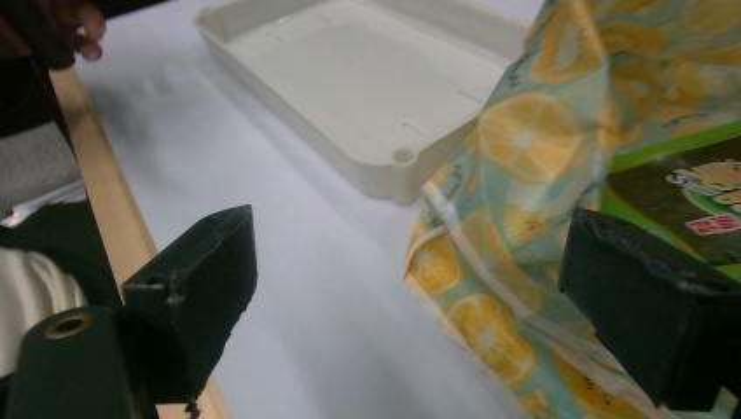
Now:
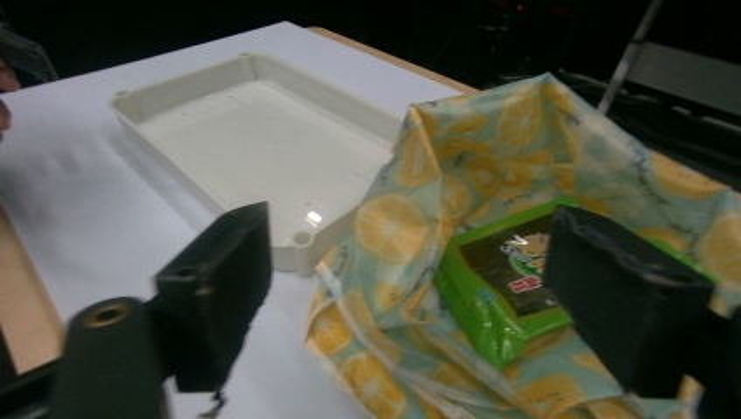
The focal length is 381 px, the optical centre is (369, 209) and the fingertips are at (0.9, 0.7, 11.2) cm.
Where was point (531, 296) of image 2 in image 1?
[726, 241]
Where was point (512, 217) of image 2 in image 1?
[681, 140]
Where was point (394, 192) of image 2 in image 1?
[531, 91]
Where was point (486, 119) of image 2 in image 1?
out of view
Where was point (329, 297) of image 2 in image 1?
[434, 228]
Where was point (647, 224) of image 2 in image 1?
out of view
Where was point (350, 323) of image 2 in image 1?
[469, 257]
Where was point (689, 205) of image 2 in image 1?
out of view
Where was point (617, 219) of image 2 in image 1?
out of view
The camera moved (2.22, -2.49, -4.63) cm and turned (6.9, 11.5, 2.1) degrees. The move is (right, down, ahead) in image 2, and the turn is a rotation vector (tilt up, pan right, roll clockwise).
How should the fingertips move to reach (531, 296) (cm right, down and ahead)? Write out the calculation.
In image 1: (726, 241)
Lens distortion: small
With the camera's turn undone = (726, 241) rotated by (-6.9, -11.5, -2.1) degrees = (609, 270)
Parallax in x = 609 − 531 = 78 px
Pixels from centre = 609 − 369 = 240 px
Depth = (focal length × move right − pixels from centre × move ahead) ÷ parallax = (381 × 2.22 − 240 × (-4.63)) ÷ 78 = (845.82 − (-1111.2)) ÷ 78 = 1957.02 ÷ 78 = 25.1 cm
Right of the camera = (x − centre x) × depth ÷ focal length = (531 − 369) × 25.1 ÷ 381 = 10.7 cm
Down from the camera = (y − centre y) × depth ÷ focal length = (296 − 209) × 25.1 ÷ 381 = 5.7 cm
Offset = (right, down, depth) − fingertips = (10.7, 5.7, 25.1) − (0.9, 0.7, 11.2) = (9.8, 5.0, 13.9) cm
Would closing now pinch that exact spot? no
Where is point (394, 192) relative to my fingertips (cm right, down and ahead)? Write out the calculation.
In image 1: (531, 91)
Lens distortion: small
With the camera's turn undone = (531, 91) rotated by (-6.9, -11.5, -2.1) degrees = (440, 141)
Parallax in y = 141 − 192 = -51 px
Pixels from centre = 141 − 209 = -68 px
Depth = (focal length × move down − pixels from centre × move ahead) ÷ parallax = (381 × (-2.49) − (-68) × (-4.63)) ÷ (-51) = (-948.69 − 314.84) ÷ (-51) = -1263.53 ÷ (-51) = 24.8 cm
Right of the camera = (x − centre x) × depth ÷ focal length = (394 − 369) × 24.8 ÷ 381 = 1.6 cm
Down from the camera = (y − centre y) × depth ÷ focal length = (192 − 209) × 24.8 ÷ 381 = -1.1 cm
Offset = (right, down, depth) − fingertips = (1.6, -1.1, 24.8) − (0.9, 0.7, 11.2) = (0.7, -1.8, 13.6) cm
Would closing now pinch that exact spot? no
